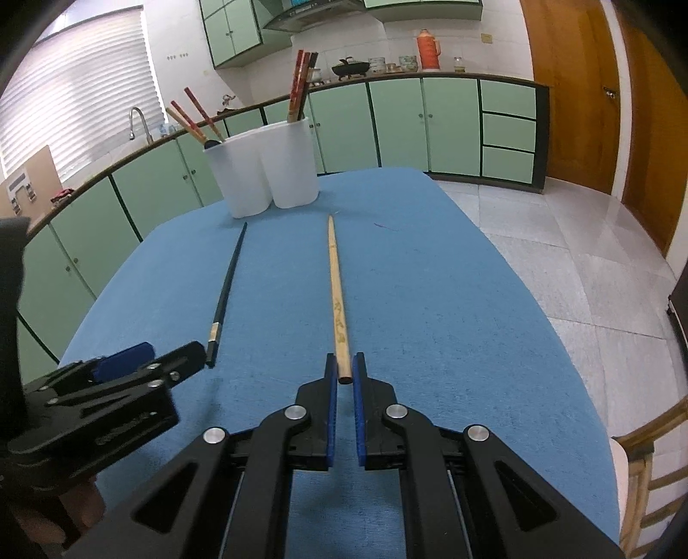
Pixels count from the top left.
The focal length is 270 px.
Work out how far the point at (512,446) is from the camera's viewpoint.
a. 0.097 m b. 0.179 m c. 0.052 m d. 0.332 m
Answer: a. 0.097 m
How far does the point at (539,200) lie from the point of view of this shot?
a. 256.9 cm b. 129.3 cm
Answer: b. 129.3 cm
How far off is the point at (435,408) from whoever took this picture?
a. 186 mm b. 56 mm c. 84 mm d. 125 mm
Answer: d. 125 mm
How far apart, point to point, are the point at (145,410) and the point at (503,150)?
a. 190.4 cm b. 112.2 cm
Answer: a. 190.4 cm
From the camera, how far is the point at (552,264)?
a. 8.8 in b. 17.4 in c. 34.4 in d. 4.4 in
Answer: c. 34.4 in
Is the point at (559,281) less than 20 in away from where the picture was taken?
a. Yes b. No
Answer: b. No
